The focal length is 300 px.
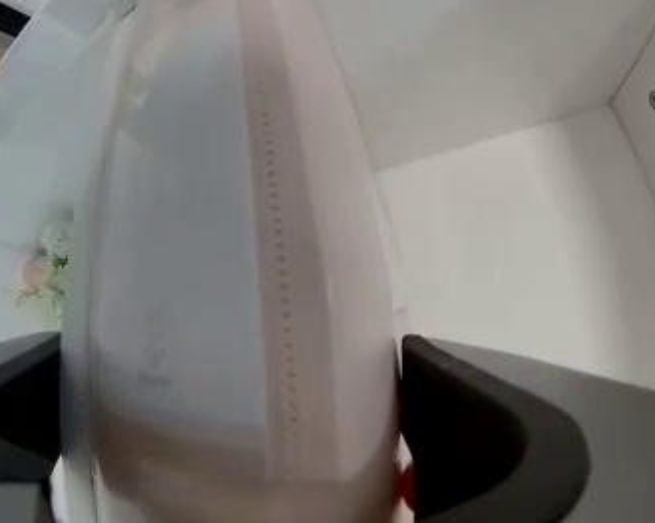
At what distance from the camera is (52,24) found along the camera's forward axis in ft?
0.651

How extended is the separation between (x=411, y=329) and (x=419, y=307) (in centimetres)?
1.8

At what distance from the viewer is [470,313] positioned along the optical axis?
0.238m

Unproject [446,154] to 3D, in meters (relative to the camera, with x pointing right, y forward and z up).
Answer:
(0.106, 0.254, 0.088)

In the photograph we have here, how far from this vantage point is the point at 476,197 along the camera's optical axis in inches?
9.60

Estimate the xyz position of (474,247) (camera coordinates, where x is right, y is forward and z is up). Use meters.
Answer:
(0.116, 0.241, 0.008)

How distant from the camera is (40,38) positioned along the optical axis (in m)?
0.193

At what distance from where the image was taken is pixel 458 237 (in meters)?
0.246

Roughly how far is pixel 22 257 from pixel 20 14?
23.41 inches

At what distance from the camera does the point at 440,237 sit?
0.250 m

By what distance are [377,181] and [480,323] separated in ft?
0.463

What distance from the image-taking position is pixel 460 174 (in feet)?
0.817

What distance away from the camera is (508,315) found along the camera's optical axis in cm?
23.0

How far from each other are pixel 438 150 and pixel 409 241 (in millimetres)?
81

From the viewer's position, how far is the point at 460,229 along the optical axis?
0.246 m

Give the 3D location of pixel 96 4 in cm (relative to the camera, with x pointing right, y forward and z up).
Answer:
(-26.5, 20.8, 31.2)
